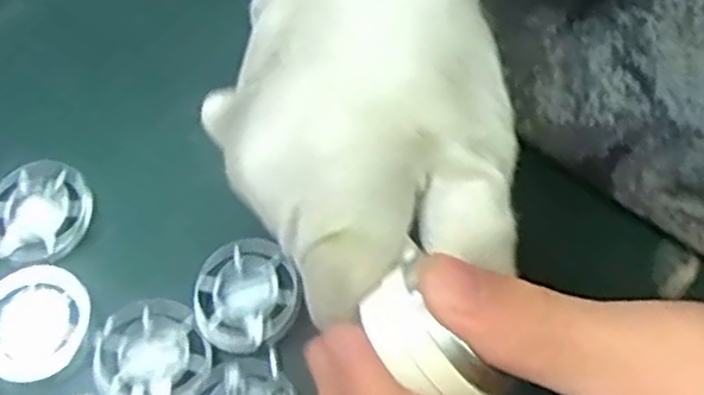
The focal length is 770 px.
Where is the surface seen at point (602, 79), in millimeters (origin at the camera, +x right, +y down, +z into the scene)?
(86, -41, 264)

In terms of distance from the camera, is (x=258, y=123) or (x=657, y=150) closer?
(x=258, y=123)

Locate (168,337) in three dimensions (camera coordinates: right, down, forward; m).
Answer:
(-0.065, 0.050, 0.273)

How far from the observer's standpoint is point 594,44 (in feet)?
0.853

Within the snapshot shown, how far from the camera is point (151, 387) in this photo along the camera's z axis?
26.0 cm

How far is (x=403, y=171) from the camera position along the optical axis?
7.49 inches

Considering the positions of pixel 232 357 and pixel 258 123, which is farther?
pixel 232 357

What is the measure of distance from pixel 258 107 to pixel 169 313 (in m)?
0.105

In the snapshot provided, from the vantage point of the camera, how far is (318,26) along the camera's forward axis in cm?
20.7

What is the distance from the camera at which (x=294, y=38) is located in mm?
208

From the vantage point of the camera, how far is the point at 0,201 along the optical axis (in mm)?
304

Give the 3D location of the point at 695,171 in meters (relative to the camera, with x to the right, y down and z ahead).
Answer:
(0.111, -0.008, 0.249)

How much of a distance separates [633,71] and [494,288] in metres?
0.121

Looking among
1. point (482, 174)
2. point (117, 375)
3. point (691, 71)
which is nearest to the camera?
point (482, 174)

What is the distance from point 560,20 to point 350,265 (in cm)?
12.9

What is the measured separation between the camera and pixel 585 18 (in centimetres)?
25.5

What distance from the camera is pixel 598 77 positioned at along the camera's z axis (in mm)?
265

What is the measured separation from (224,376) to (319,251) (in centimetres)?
9.7

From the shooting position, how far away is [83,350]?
10.77 inches

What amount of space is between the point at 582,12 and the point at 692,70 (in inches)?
1.62

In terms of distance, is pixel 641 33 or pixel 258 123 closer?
pixel 258 123

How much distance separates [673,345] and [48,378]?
0.678ft

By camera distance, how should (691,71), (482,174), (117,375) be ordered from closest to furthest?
(482,174)
(691,71)
(117,375)
